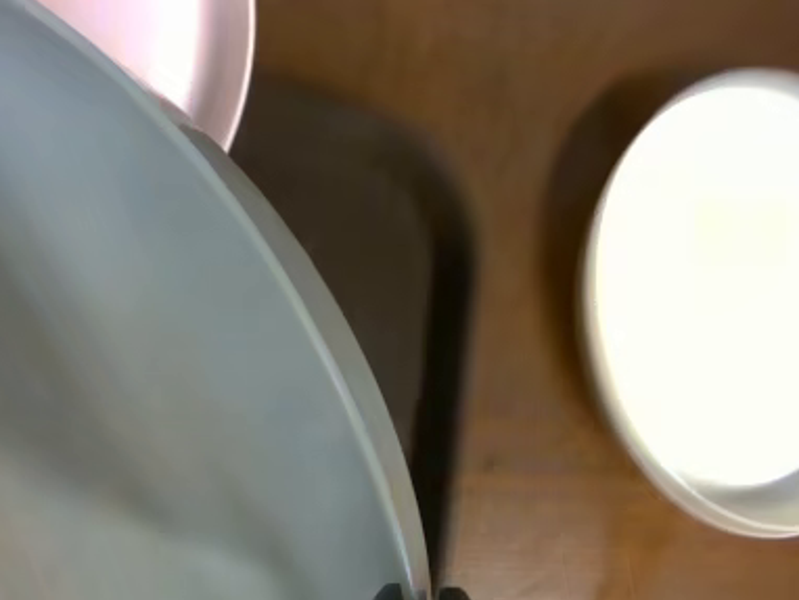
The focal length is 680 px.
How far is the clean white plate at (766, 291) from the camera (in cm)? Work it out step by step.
Physical size ≈ 19.9 cm
Opposite edges: (767, 70), (767, 538)
Apparent size = 538 - 70 = 468 px
Depth = focal length * physical size / apparent size = 680 * 19.9 / 468 = 28.9 cm
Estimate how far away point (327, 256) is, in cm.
23.4
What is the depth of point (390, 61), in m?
0.25
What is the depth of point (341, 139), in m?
0.24
